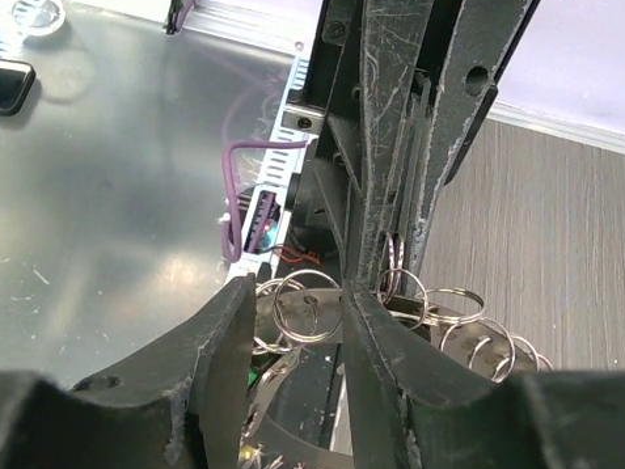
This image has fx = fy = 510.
Question: I want to know how far the spot at 527,176 is from the camera. Tell me briefly.
Answer: Roughly 25.7 inches.

Question: What's the distance to the spot at 351,0 from the camera position? Answer in a sentence.
Answer: I'd say 7.0 inches.

Question: What depth does the camera see the spot at 84,274 at? Answer in a sentence.
Answer: It's about 20.4 inches away.

Question: Looking at this photo, what's the depth of the spot at 114,336? Tell me briefly.
Answer: About 19.5 inches.

Question: The spot at 89,170 — depth? Tell me briefly.
Answer: Approximately 22.5 inches.

Question: Depth-wise, how much farther is the spot at 616,176 than the spot at 336,32? Tell me briefly.
Answer: Around 19.1 inches deeper.

